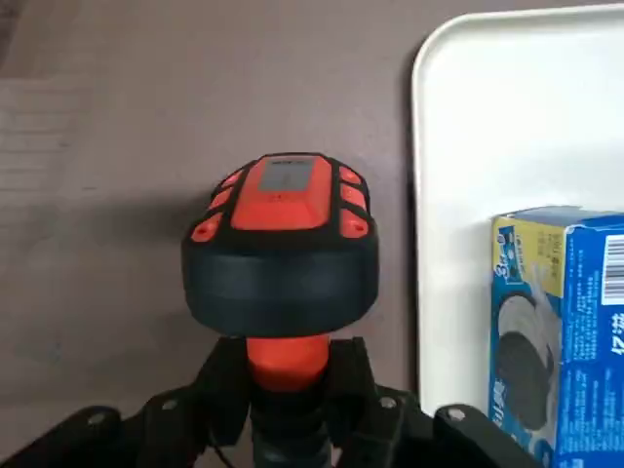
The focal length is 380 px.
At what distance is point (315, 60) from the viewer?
0.214 m

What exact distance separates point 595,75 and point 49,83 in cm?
31.5

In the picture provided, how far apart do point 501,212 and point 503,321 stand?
0.212 ft

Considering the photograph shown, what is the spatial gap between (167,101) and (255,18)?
0.229 ft

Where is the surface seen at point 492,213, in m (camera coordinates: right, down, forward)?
(0.107, -0.015, 0.225)

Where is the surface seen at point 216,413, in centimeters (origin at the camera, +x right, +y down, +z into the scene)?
(-2.8, 5.0, 10.6)

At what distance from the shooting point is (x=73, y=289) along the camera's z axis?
0.775 ft

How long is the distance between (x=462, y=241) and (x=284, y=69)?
14.6 centimetres

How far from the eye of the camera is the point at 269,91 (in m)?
0.217

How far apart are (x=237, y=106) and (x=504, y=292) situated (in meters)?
0.189

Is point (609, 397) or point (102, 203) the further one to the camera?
point (102, 203)

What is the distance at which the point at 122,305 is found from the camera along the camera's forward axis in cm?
23.7

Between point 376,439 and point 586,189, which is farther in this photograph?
point 586,189

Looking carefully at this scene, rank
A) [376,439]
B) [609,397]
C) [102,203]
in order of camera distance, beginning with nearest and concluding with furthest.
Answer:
[376,439] < [609,397] < [102,203]

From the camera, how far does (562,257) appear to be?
171mm

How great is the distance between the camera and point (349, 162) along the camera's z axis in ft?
0.731

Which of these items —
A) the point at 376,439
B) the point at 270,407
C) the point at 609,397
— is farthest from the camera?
the point at 609,397

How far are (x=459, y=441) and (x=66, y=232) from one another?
24.1 cm

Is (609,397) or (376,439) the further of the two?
(609,397)

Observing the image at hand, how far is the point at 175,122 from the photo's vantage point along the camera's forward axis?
22.0 cm

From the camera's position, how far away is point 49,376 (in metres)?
0.245

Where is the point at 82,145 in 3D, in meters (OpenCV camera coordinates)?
(-0.139, -0.055, 0.223)

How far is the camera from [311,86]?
0.710 feet
